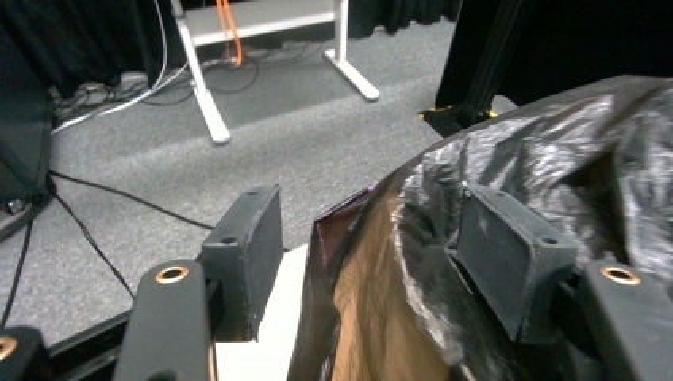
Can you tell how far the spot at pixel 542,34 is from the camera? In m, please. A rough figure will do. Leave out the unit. 1.2
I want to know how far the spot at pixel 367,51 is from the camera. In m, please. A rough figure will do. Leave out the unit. 2.0
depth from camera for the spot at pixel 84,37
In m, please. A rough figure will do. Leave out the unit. 1.5
